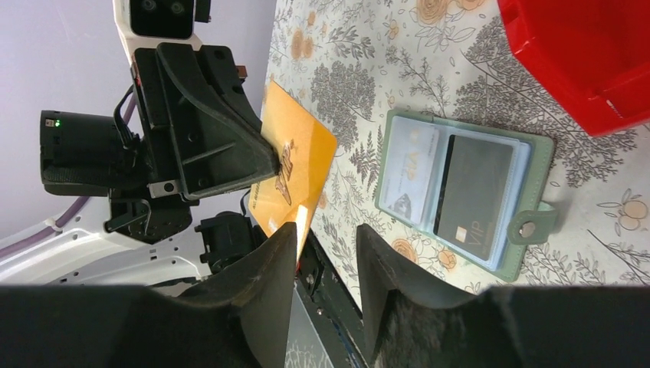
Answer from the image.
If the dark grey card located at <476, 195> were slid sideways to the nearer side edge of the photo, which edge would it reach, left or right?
right
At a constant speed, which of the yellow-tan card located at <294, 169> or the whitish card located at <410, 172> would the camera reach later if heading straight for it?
the whitish card
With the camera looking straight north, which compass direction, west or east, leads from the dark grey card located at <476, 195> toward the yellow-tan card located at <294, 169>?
west
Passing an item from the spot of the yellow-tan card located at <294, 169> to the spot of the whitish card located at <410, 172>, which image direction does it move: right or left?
right
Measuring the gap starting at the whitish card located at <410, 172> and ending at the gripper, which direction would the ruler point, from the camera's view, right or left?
left
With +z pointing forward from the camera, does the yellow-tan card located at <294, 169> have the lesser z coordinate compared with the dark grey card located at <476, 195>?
yes
